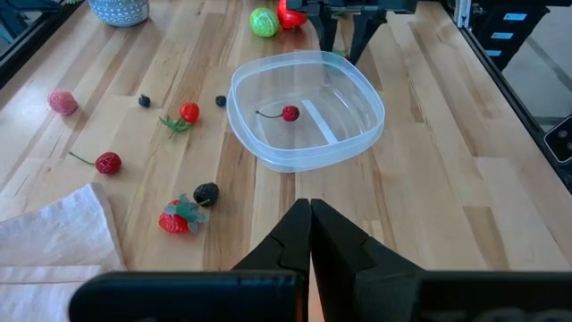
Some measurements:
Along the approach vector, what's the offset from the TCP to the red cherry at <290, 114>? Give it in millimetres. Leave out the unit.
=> 277
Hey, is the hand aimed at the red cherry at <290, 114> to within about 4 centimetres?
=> Yes
